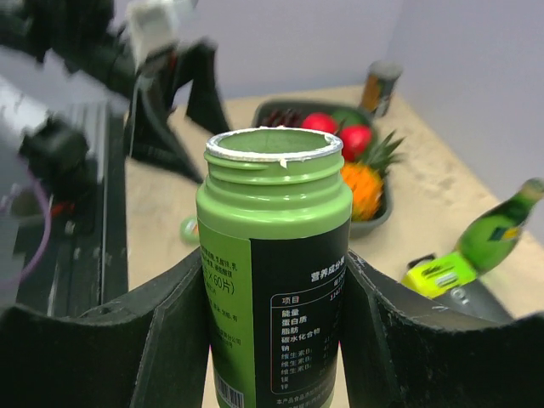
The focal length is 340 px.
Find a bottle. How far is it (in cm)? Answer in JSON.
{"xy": [490, 238], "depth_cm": 48.0}
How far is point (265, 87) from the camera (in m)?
0.879
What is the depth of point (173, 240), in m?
0.559
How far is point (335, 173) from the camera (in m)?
0.091
